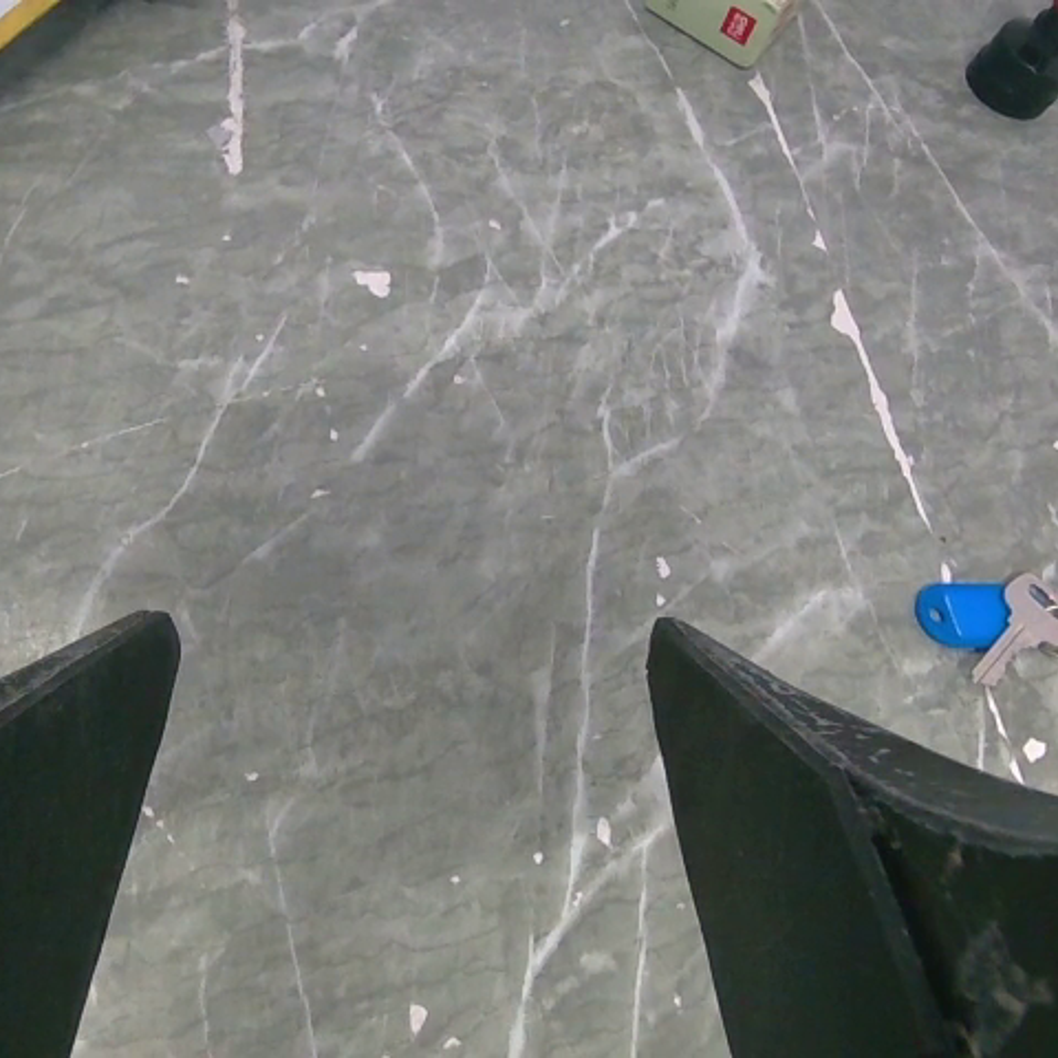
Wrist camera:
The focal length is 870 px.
Prompt: From this photo, how wide is the blue key located at column 962, row 616 in mm? Roughly is fine.
Response: 20 mm

Prompt: How far is the blue key located at column 962, row 616 from where the picture was taken in mm? Roughly is fine.
Response: 277 mm

